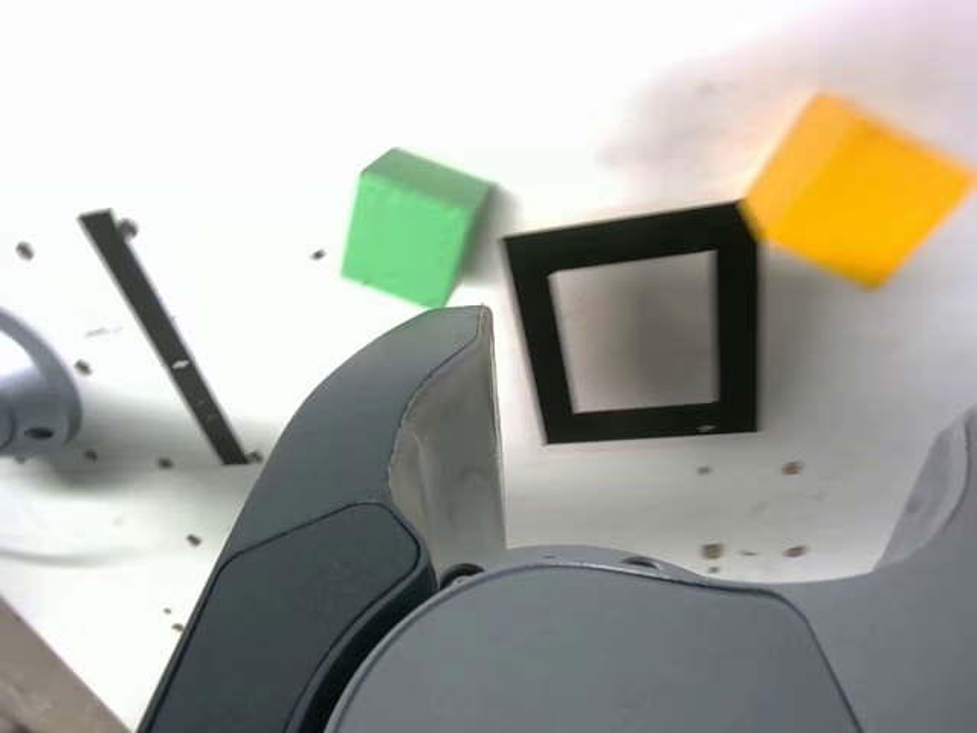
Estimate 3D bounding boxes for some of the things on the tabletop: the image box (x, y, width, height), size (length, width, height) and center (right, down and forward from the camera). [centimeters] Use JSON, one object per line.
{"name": "green cube", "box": [342, 148, 151, 159], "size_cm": [4.0, 3.9, 4.0], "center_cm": [-2.4, -5.3, 21.8]}

